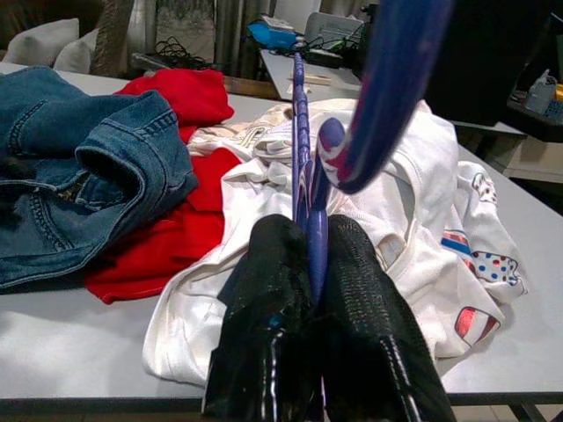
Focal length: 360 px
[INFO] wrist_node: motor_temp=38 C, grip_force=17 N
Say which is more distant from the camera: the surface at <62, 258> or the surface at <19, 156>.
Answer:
The surface at <19, 156>.
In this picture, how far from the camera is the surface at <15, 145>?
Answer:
Approximately 32.3 cm.
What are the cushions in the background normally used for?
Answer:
They are for leaning or resting on comfortably.
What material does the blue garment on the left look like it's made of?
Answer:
Denim.
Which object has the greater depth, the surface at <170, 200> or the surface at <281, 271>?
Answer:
The surface at <170, 200>.
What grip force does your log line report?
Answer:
17 N
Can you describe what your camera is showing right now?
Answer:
I see a black gripper with a purple-blue hanger-like object in front of a pale table piled with blue denim, red and white clothes, with a cluttered room behind.
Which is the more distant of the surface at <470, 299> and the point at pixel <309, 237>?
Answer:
The surface at <470, 299>.
